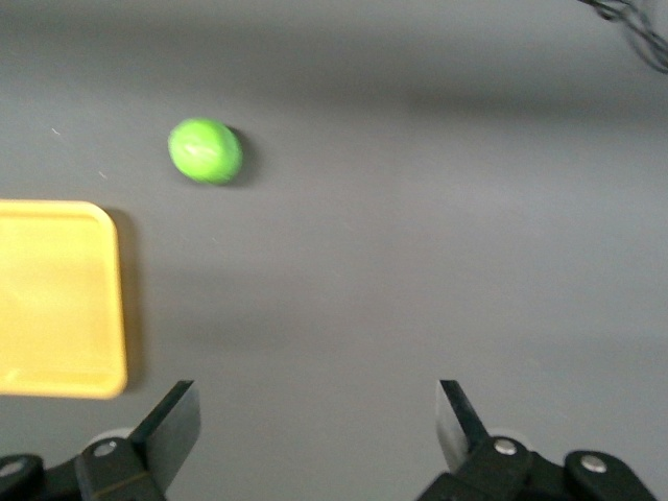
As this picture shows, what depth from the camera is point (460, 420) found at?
118 mm

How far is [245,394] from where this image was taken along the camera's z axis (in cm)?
56.9

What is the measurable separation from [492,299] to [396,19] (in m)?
0.369

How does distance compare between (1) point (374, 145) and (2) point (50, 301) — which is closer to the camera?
(1) point (374, 145)

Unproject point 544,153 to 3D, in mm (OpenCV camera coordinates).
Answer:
(257, -122, 497)

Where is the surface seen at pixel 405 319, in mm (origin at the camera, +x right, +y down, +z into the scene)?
(92, 91, 540)

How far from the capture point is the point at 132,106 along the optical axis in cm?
51.2

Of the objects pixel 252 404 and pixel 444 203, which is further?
pixel 252 404

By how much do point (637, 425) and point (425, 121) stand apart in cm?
50.3

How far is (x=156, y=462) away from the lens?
0.380ft

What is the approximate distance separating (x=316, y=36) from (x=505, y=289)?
1.308ft

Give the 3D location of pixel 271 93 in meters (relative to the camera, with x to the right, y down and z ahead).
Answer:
(-0.081, -0.198, 0.501)

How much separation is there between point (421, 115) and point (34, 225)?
0.532m

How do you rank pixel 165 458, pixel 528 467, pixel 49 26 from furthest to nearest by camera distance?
pixel 49 26, pixel 165 458, pixel 528 467

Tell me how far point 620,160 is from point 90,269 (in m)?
0.703

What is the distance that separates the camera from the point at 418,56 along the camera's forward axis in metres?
0.486

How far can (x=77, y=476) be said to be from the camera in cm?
9.9

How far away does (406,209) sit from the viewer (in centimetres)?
51.6

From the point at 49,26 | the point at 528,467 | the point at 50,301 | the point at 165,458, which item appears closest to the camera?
the point at 528,467

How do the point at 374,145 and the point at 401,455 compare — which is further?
the point at 401,455

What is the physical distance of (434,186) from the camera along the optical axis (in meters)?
0.510

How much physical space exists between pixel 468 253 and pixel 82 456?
1.584 feet

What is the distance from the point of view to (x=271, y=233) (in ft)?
1.738
